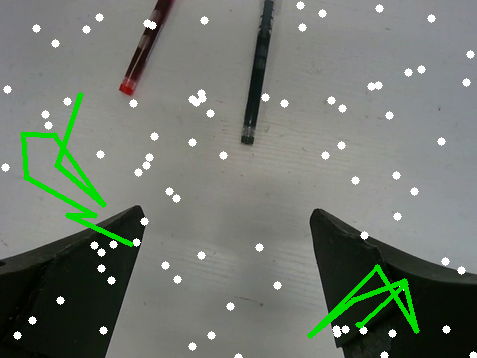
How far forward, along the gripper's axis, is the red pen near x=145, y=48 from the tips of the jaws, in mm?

128

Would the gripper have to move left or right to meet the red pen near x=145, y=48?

left

